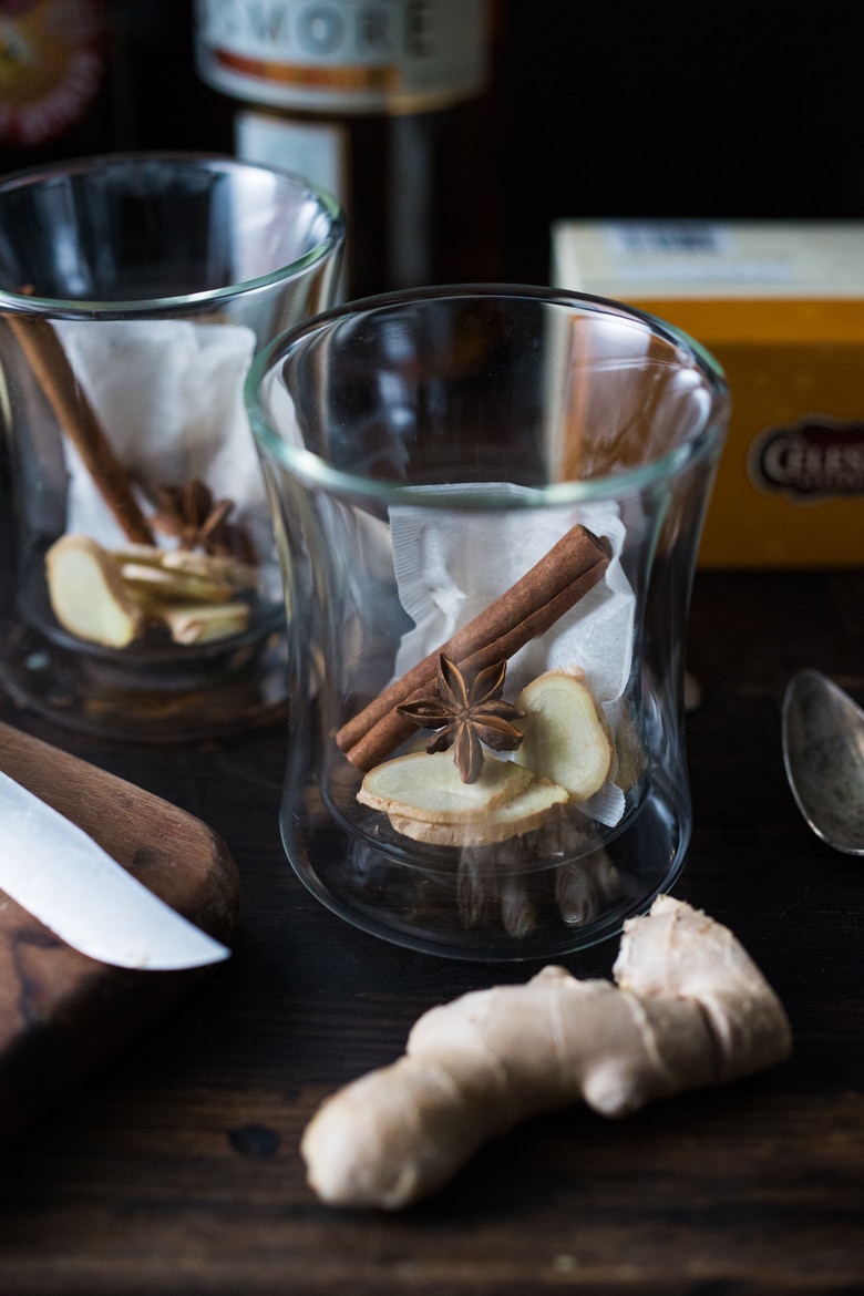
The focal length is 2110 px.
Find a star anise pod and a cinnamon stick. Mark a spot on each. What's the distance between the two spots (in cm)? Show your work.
Star anise pod: at (466, 716), depth ≈ 37.4 cm
Cinnamon stick: at (483, 639), depth ≈ 37.9 cm
Gap across the image ≈ 1.4 cm
Depth gap = 37.9 − 37.4 = 0.5 cm
Distance = √(gap across the image² + depth gap²) = √(1.4² + 0.5²) = 1.5 cm
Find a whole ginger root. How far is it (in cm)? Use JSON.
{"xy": [549, 1059], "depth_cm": 32.7}
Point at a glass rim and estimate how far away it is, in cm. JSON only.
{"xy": [481, 497], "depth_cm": 32.5}
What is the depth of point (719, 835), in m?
0.397
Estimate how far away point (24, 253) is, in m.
0.447
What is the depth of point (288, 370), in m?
0.368
